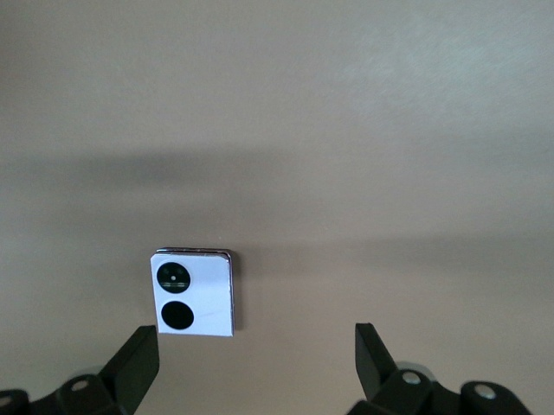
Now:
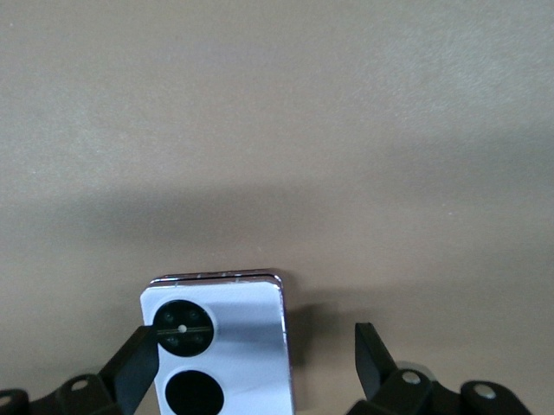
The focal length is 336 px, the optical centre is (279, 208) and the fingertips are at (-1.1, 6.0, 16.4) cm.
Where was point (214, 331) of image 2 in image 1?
[190, 281]
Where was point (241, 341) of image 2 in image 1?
[205, 288]
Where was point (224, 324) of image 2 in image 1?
[196, 277]
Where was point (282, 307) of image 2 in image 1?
[229, 271]
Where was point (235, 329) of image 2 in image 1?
[202, 281]
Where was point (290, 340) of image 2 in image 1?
[234, 287]
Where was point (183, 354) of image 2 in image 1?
[172, 291]
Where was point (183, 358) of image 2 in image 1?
[173, 294]
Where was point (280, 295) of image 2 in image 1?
[228, 265]
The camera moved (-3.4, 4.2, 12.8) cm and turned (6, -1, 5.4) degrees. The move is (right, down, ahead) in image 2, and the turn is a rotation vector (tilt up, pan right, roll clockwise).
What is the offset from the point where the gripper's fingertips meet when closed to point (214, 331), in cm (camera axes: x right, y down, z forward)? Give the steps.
Match in image 1: (190, 281)
Lens distortion: small, but the parallax is too slight for a reliable depth
Estimated depth ≈ 16.8 cm
Right of the camera = (x - centre x) * depth / focal length = (214 - 279) * 16.8 / 336 = -3.2 cm
Down from the camera = (y - centre y) * depth / focal length = (331 - 208) * 16.8 / 336 = 6.2 cm
From the fingertips = (right, down, depth) - fingertips = (-3.2, 6.2, 16.8) - (-1.1, 6.0, 16.4) = (-2.1, 0.2, 0.4) cm
Would the fingertips close on that exact spot? maybe
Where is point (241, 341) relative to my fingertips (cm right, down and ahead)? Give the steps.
Match in image 1: (205, 288)
Lens distortion: small
Without the rotation = (205, 288) rotated by (-6, 1, -5.4) degrees = (219, 332)
Parallax in x = 219 - 241 = -22 px
Pixels from centre = 219 - 279 = -60 px
Depth = (focal length * move right - pixels from centre * move ahead) / parallax = (336 * (-3.4) - (-60) * 12.8) / (-22) = (-1142.4 - (-768)) / (-22) = -374.4 / (-22) = 17.0 cm
Right of the camera = (x - centre x) * depth / focal length = (241 - 279) * 17.0 / 336 = -1.9 cm
Down from the camera = (y - centre y) * depth / focal length = (341 - 208) * 17.0 / 336 = 6.7 cm
From the fingertips = (right, down, depth) - fingertips = (-1.9, 6.7, 17.0) - (-1.1, 6.0, 16.4) = (-0.8, 0.7, 0.6) cm
Would the fingertips close on that exact spot? yes
